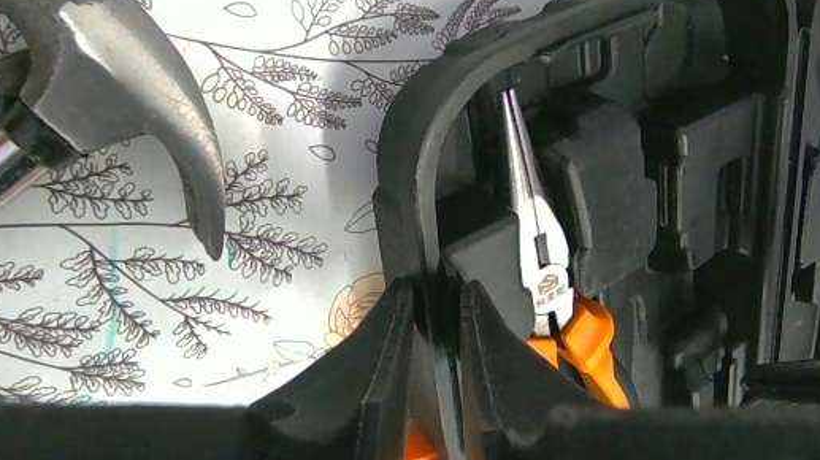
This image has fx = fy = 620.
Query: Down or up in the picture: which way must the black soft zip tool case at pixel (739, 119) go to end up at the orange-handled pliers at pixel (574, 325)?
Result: down
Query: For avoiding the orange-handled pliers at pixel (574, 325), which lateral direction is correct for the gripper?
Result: left
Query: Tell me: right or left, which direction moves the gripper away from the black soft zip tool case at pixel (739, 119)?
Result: left
